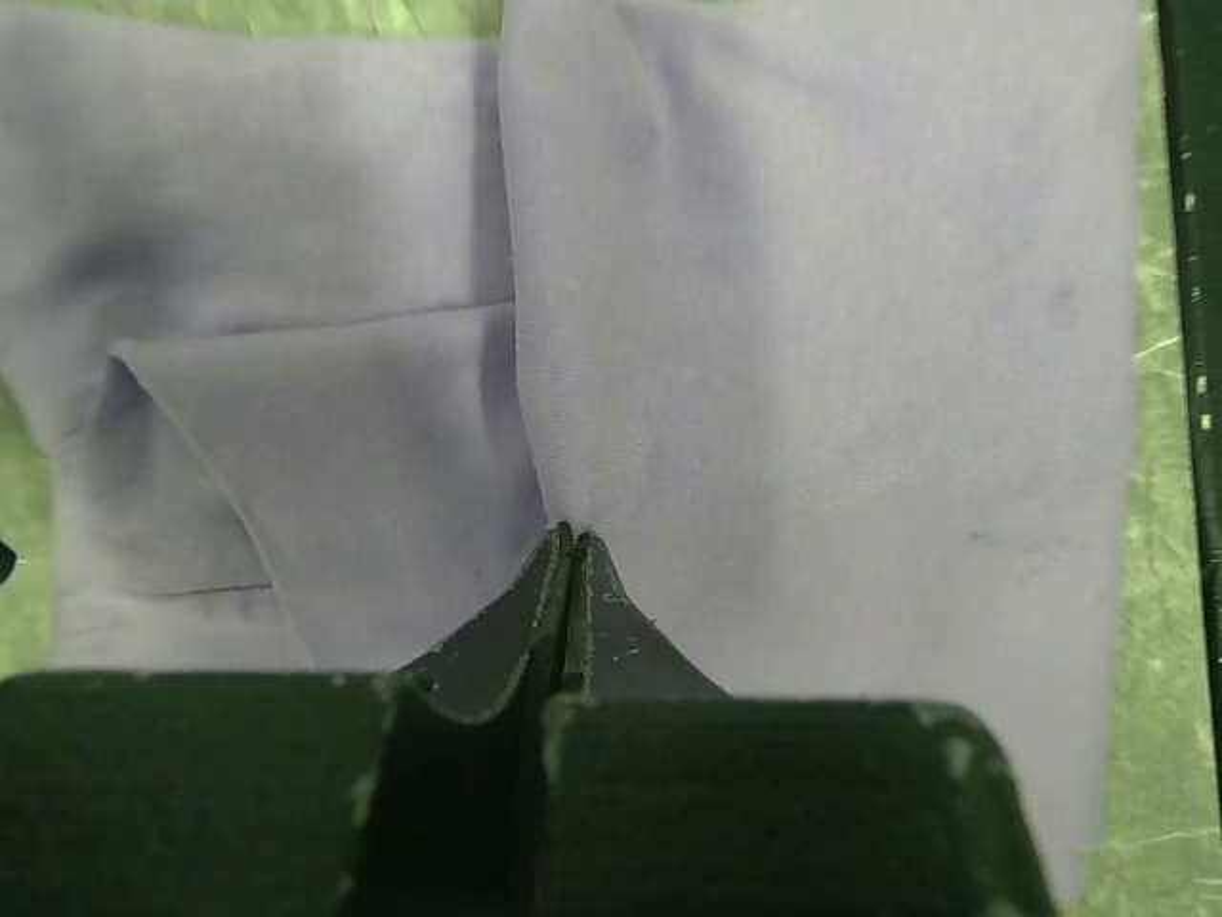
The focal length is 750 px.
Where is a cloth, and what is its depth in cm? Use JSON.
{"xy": [816, 276], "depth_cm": 19.8}
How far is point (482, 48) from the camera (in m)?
0.184
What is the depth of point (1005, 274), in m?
0.207
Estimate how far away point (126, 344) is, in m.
0.181
